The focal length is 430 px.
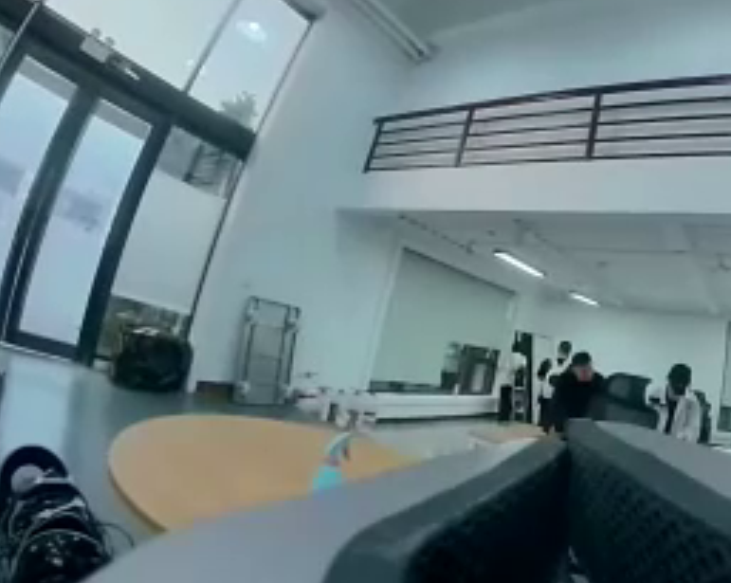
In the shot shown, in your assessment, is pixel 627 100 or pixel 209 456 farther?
pixel 627 100

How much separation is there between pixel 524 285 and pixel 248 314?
4932mm

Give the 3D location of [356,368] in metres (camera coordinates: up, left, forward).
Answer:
(-0.944, 0.122, 5.623)

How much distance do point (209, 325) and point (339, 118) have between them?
2.618 metres

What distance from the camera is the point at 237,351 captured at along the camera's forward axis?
4.727 metres

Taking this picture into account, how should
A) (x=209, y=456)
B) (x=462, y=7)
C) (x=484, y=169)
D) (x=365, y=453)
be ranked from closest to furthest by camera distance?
(x=209, y=456) < (x=365, y=453) < (x=484, y=169) < (x=462, y=7)

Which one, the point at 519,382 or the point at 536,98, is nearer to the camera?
the point at 536,98

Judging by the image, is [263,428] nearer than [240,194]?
Yes

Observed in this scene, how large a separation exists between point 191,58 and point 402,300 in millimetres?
3890

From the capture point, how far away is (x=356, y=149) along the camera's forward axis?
5.167 metres

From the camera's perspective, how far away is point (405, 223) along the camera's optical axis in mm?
5819

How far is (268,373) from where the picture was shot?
15.777ft

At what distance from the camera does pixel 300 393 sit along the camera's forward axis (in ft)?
16.534

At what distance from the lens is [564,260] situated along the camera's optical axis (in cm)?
490.6

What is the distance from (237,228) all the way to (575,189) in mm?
3305

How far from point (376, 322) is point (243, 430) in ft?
14.331

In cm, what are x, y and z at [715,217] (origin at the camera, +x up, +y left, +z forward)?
(43.2, -221.1, 212.0)

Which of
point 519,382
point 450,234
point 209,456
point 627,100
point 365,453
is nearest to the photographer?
point 209,456

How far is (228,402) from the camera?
453.3 cm

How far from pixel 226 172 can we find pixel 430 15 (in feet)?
10.181

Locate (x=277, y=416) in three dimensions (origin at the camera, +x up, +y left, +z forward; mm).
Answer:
(-1204, 883, 4486)

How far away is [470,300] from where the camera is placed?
23.476 feet

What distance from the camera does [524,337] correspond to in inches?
288.17
